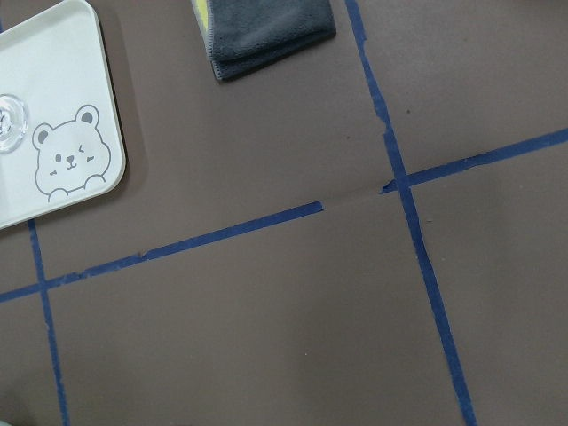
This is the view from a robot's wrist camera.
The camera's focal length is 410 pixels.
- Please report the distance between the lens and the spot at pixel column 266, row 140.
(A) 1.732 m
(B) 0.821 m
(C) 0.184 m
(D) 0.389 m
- (D)
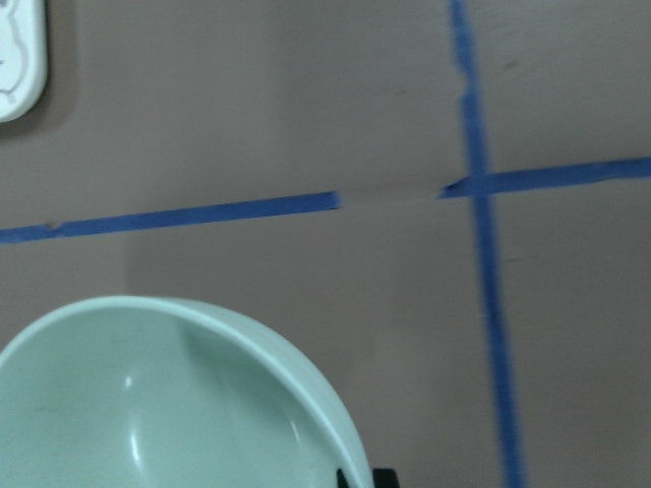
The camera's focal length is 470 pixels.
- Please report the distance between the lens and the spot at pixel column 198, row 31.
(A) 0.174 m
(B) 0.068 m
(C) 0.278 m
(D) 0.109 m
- (C)
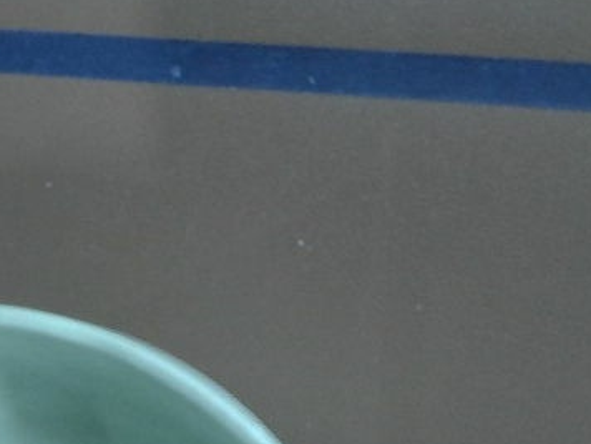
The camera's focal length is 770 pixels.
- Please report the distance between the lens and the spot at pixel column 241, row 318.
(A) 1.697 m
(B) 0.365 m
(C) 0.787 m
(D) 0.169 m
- (D)
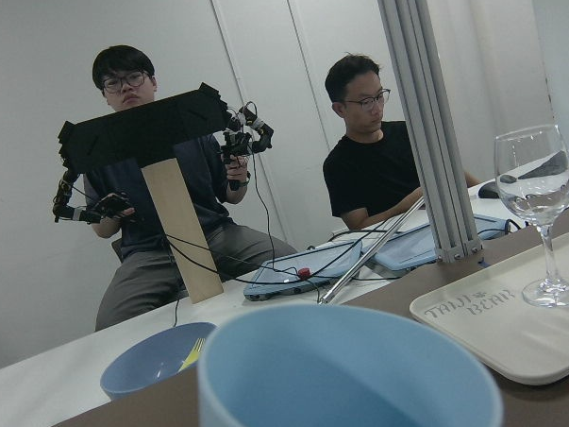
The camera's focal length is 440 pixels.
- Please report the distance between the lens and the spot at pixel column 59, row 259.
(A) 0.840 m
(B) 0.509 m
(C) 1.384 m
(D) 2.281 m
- (D)
